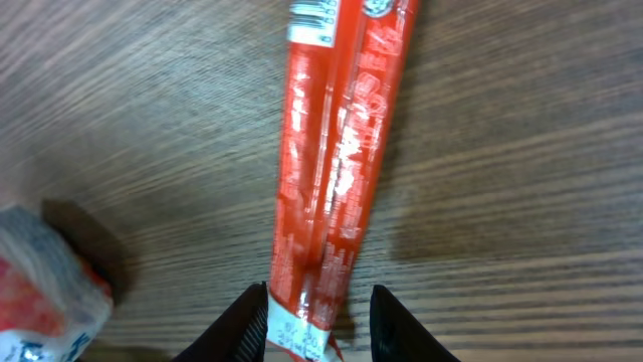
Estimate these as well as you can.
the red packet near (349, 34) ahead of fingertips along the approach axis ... 0.5 inches
